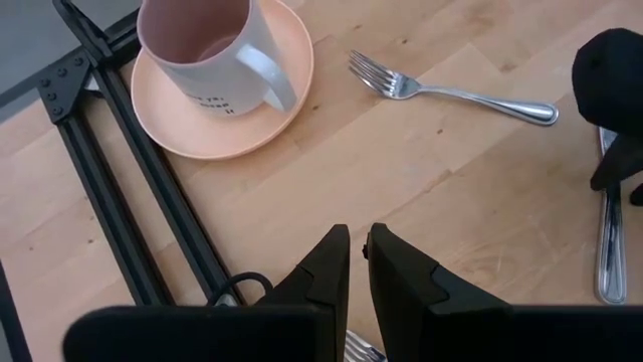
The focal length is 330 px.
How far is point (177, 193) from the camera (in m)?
0.30
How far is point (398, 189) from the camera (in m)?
0.28
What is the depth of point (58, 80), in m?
0.34
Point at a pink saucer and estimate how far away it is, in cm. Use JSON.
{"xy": [199, 136], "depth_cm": 31.5}
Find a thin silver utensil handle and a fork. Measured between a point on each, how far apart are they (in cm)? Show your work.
Thin silver utensil handle: pixel (534, 112), depth ≈ 28.6 cm
Fork: pixel (394, 84), depth ≈ 30.8 cm
Gap in the image plane ≈ 12.4 cm
Depth gap = 30.8 - 28.6 = 2.2 cm
Distance = √(gap in the image plane² + depth gap²) = √(12.4² + 2.2²) = 12.6 cm
